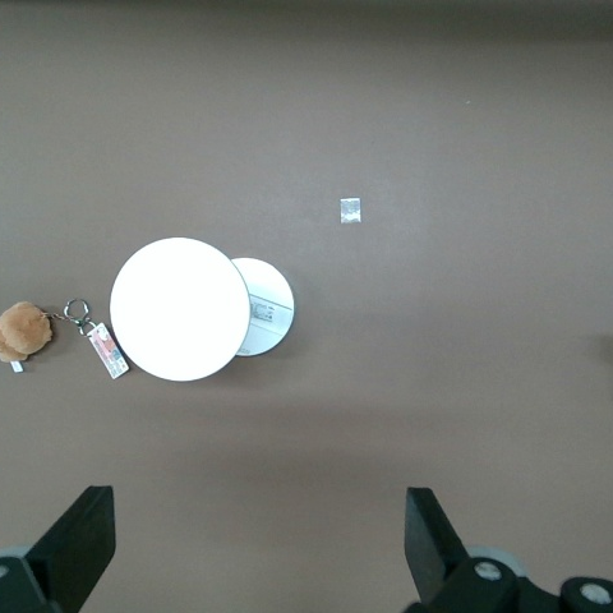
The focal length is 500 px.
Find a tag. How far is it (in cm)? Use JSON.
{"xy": [100, 337], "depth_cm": 62.9}
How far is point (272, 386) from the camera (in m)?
0.627
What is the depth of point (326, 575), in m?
0.634
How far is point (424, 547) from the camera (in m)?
0.125
